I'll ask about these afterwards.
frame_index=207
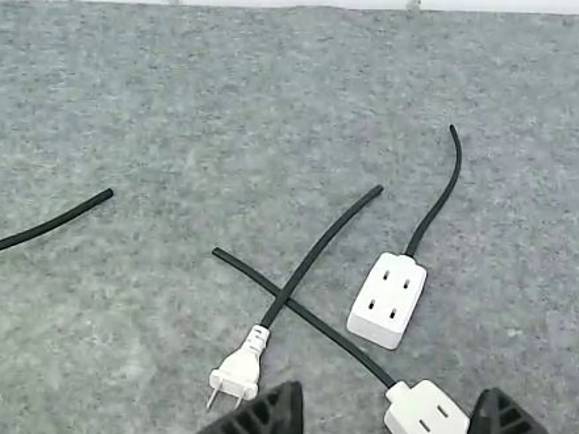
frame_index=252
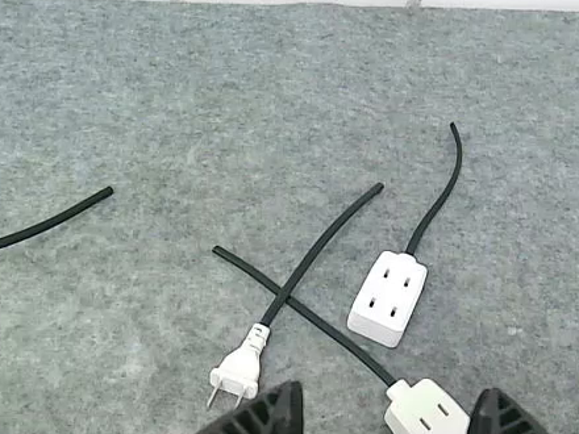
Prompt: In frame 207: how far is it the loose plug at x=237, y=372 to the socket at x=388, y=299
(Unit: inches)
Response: 3.4

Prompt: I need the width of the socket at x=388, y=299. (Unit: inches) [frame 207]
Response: 1.2

